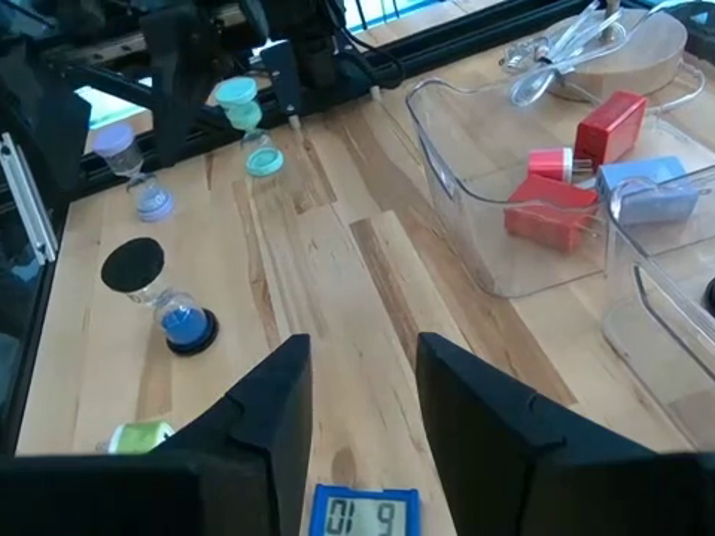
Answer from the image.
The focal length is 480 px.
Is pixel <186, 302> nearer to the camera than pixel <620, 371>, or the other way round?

pixel <620, 371>

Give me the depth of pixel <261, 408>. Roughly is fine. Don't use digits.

seven centimetres

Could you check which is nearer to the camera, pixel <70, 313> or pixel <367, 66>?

pixel <70, 313>

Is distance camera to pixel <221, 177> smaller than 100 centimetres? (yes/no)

yes

